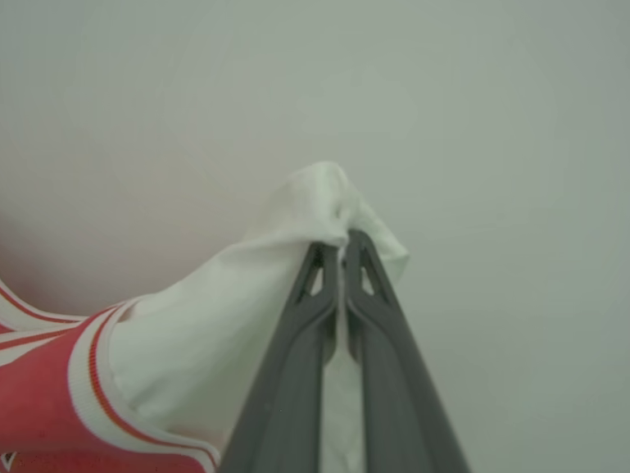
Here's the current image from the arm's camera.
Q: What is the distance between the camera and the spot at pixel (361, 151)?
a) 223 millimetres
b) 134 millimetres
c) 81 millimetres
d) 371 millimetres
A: a)
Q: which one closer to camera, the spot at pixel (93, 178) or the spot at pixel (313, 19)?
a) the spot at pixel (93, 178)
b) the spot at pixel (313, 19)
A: b)
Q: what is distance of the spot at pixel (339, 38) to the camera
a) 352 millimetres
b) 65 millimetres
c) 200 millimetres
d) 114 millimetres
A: c)
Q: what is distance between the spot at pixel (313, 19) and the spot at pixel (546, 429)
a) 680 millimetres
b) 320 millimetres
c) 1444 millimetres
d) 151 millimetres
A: b)
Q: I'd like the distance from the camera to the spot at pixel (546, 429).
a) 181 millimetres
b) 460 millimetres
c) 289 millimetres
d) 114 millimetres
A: c)
